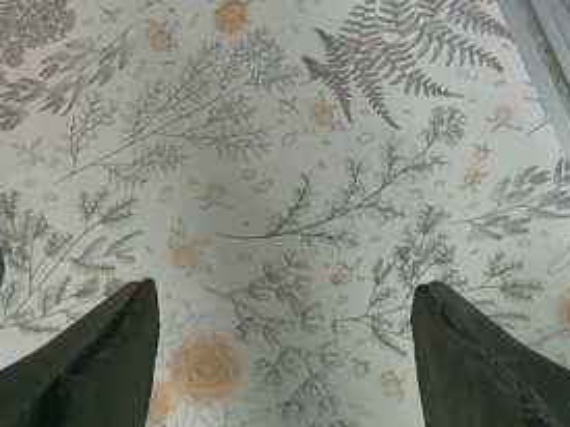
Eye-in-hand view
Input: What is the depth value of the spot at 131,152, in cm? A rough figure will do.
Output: 49 centimetres
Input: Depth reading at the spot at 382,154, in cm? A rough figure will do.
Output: 48 centimetres
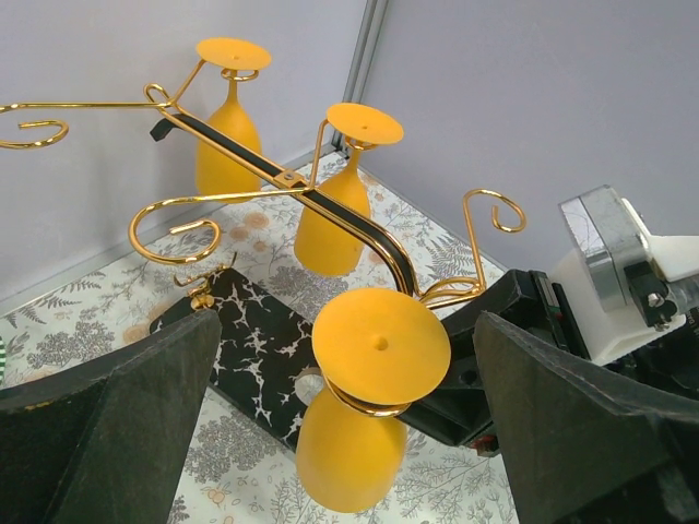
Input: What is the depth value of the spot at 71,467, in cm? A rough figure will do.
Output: 7 centimetres
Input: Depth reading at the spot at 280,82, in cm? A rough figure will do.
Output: 66 centimetres
